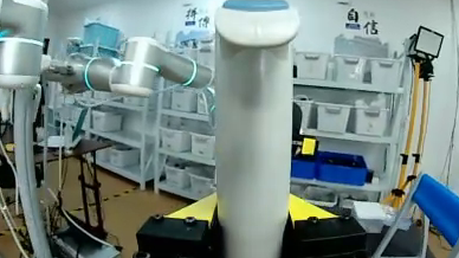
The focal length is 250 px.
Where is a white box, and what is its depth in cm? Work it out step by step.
Position in the image: (331, 115)
Endpoints: (317, 117), (348, 117)
Size in pixels = 348 - 317 = 31 px
Actual size ≈ 25.1 cm
Depth = focal length * actual size / size in pixels = 250 * 25.1 / 31 = 202.4 cm
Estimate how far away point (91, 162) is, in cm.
297.2
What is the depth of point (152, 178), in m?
2.721
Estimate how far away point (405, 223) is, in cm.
66.9
